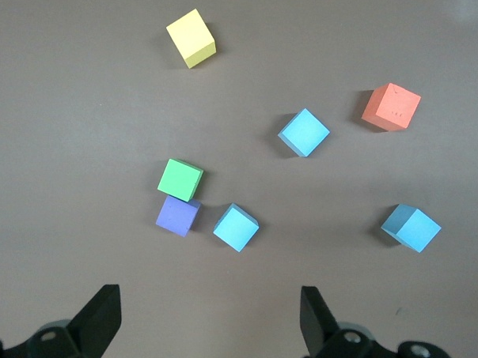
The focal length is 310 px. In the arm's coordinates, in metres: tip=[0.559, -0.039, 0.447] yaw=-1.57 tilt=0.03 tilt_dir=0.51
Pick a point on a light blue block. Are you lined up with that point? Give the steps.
Light blue block: at (305, 132)
Going straight down, the gripper lands at: (227, 208)
Offset right in the image: about 0.140 m
Offset up in the image: about 0.137 m
Image right, in the arm's axes = (cos(yaw), sin(yaw)) = (cos(-1.57), sin(-1.57)) = (0.001, -1.000)
Image up, in the arm's axes = (-sin(yaw), cos(yaw)) = (1.000, 0.001)
Move = offset right * image right + offset up * image up = 0.140 * (0.001, -1.000) + 0.137 * (1.000, 0.001) = (0.137, -0.140) m
Goal = tip + move = (0.559, -0.039) + (0.137, -0.140) = (0.696, -0.179) m
Distance to move = sqrt(0.137^2 + (-0.140)^2) = 0.196 m
Lined up (within 0.02 m)? 0.196 >= 0.02, so no
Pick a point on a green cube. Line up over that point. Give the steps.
Green cube: at (180, 179)
Going straight down, the gripper lands at: (227, 208)
Offset right in the image: about -0.082 m
Offset up in the image: about 0.058 m
Image right, in the arm's axes = (cos(yaw), sin(yaw)) = (cos(-1.57), sin(-1.57)) = (0.001, -1.000)
Image up, in the arm's axes = (-sin(yaw), cos(yaw)) = (1.000, 0.001)
Move = offset right * image right + offset up * image up = -0.082 * (0.001, -1.000) + 0.058 * (1.000, 0.001) = (0.058, 0.082) m
Goal = tip + move = (0.559, -0.039) + (0.058, 0.082) = (0.617, 0.043) m
Distance to move = sqrt(0.058^2 + 0.082^2) = 0.100 m
Lined up before moving (within 0.02 m)? 0.100 >= 0.02, so no
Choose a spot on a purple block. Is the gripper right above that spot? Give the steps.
Purple block: at (176, 215)
Going straight down, the gripper lands at: (227, 208)
Offset right in the image: about -0.092 m
Offset up in the image: about -0.007 m
Image right, in the arm's axes = (cos(yaw), sin(yaw)) = (cos(-1.57), sin(-1.57)) = (0.001, -1.000)
Image up, in the arm's axes = (-sin(yaw), cos(yaw)) = (1.000, 0.001)
Move = offset right * image right + offset up * image up = -0.092 * (0.001, -1.000) + (-0.007) * (1.000, 0.001) = (-0.007, 0.092) m
Goal = tip + move = (0.559, -0.039) + (-0.007, 0.092) = (0.552, 0.053) m
Distance to move = sqrt((-0.007)^2 + 0.092^2) = 0.092 m
Lined up (within 0.02 m)? 0.092 >= 0.02, so no
